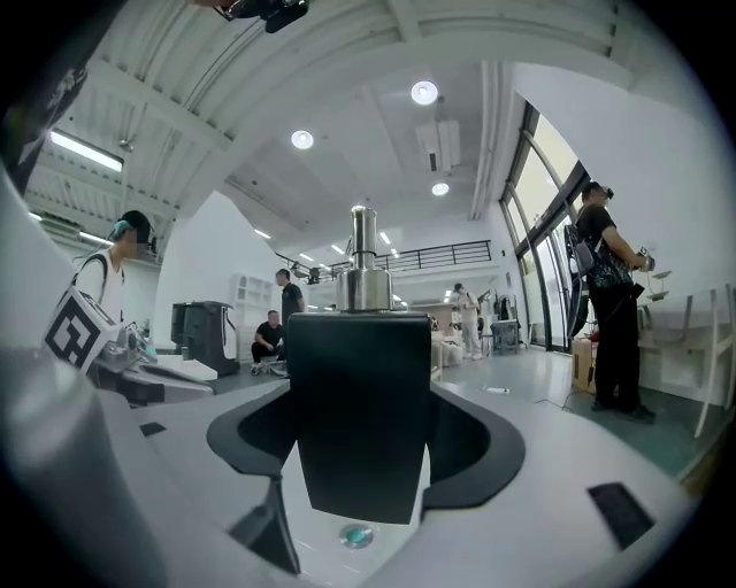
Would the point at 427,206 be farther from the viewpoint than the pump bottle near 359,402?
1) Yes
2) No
1) Yes
